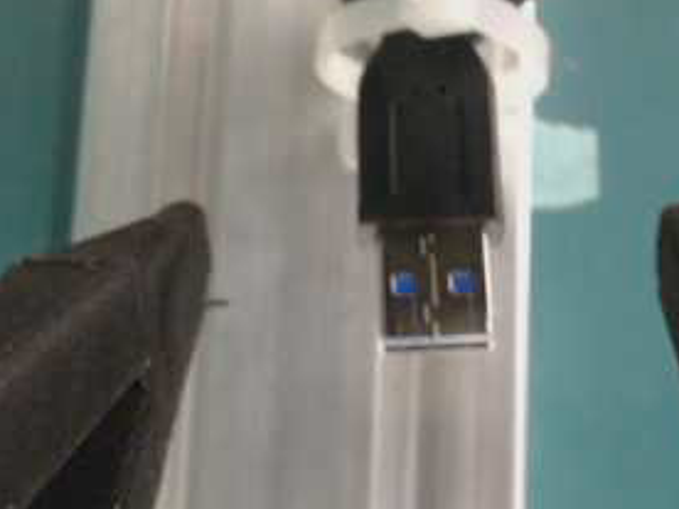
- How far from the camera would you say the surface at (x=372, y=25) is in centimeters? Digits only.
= 16.6
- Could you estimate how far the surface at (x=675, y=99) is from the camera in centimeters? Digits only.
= 23.1
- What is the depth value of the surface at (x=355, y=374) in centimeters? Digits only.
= 21.0
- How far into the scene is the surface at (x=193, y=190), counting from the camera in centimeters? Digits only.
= 21.4
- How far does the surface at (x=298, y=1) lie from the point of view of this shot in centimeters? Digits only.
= 21.7
